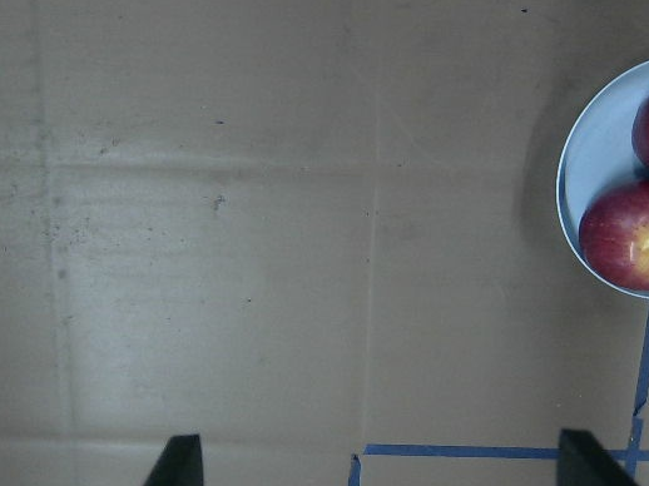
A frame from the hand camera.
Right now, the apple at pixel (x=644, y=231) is 12 in from the gripper tips.
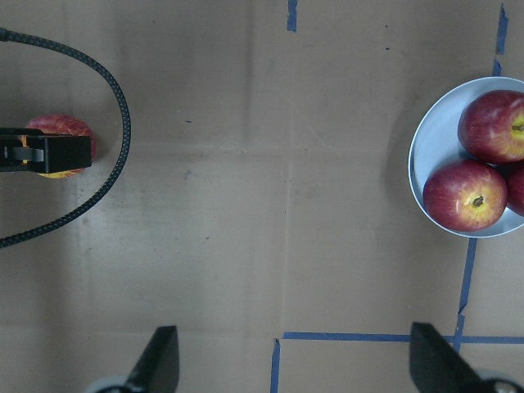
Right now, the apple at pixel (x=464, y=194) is 12 in from the gripper tips.
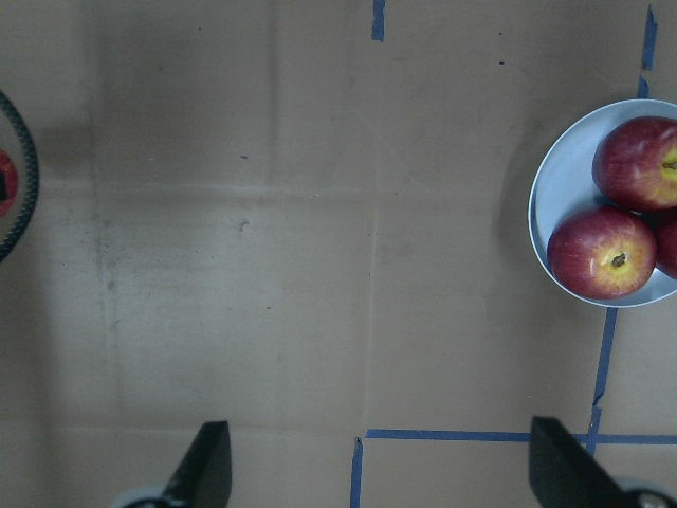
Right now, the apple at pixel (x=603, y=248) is 12 in from the gripper tips.
